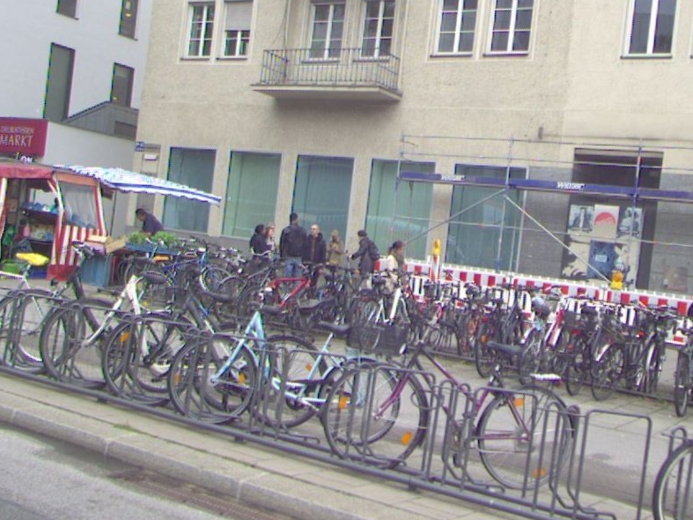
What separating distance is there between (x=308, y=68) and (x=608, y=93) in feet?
30.6

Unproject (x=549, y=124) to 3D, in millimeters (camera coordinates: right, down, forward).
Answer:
(4978, -3189, 20917)

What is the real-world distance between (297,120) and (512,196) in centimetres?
707

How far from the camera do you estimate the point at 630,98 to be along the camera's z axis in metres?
19.8

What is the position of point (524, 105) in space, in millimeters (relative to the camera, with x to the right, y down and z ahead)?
(4445, -3691, 21276)

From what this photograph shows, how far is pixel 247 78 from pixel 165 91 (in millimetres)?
3501

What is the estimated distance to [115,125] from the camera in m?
35.0

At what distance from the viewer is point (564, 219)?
2051 cm

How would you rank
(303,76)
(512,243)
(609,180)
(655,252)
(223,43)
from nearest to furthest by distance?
(655,252)
(512,243)
(609,180)
(303,76)
(223,43)

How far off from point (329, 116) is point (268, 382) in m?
18.8

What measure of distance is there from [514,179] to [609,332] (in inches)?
419

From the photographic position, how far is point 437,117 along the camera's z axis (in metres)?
22.7

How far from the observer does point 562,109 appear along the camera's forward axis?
2072 cm

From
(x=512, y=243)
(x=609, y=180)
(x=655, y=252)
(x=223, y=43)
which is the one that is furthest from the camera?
(x=223, y=43)

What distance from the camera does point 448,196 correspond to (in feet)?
73.6

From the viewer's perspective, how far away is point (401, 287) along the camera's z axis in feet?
41.3

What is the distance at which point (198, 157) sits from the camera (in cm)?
2817

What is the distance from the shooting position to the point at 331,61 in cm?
2554

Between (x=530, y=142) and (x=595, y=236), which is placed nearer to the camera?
(x=595, y=236)

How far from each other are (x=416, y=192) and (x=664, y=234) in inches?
263

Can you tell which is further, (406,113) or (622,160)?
(406,113)

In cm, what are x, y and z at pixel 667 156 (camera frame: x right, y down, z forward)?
(730, -227, 1918)

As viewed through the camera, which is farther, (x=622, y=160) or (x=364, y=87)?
(x=364, y=87)
